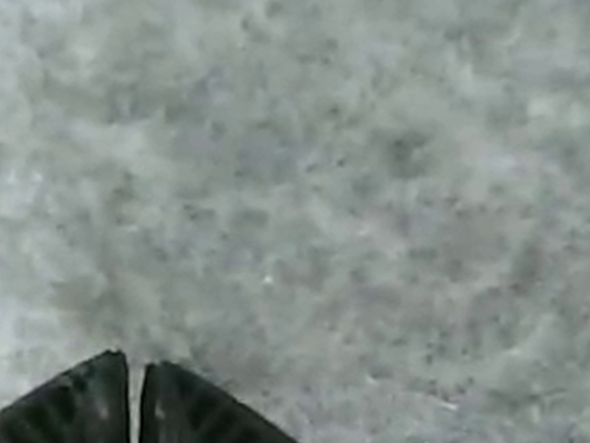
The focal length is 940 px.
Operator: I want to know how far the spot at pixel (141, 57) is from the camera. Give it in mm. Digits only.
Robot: 110
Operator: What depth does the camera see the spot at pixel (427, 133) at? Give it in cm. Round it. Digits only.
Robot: 11
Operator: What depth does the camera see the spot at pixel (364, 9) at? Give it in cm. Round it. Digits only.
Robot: 11
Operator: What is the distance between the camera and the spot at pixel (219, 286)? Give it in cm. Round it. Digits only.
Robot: 12
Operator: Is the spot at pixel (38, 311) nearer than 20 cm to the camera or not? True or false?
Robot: True
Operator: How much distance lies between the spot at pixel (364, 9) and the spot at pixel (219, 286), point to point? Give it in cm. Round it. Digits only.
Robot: 4
